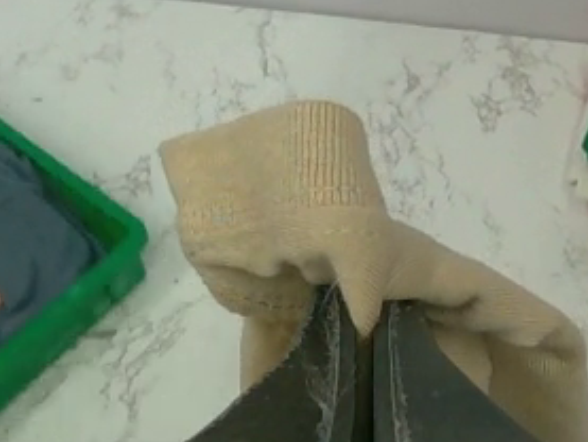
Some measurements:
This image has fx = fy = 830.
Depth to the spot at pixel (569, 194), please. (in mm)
685 millimeters from the camera.
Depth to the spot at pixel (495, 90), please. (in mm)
770 millimeters from the camera.
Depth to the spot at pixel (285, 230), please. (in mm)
128 millimeters from the camera.
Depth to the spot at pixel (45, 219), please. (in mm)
671 millimeters from the camera.
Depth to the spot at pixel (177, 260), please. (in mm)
702 millimeters from the camera.
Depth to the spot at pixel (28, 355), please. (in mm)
620 millimeters from the camera.
